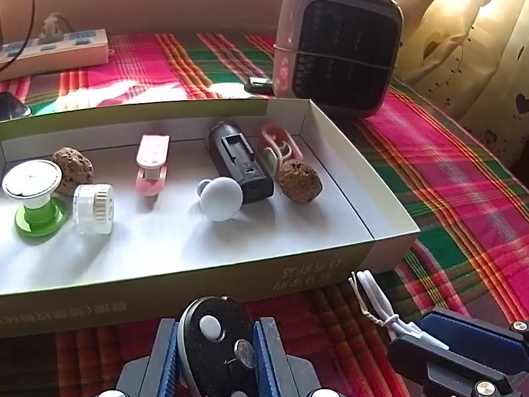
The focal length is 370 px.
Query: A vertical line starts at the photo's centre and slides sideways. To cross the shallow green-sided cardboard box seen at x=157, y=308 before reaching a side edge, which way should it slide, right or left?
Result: left
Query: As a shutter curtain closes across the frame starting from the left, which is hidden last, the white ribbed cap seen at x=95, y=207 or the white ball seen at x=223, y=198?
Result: the white ball
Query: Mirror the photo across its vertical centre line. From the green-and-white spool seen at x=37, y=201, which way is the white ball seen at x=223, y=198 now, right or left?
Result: left
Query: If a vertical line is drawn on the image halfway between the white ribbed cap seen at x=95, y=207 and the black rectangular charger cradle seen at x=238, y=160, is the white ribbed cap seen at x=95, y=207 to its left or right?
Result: left
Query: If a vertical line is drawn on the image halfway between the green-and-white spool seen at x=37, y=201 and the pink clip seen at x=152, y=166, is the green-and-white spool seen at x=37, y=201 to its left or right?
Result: left
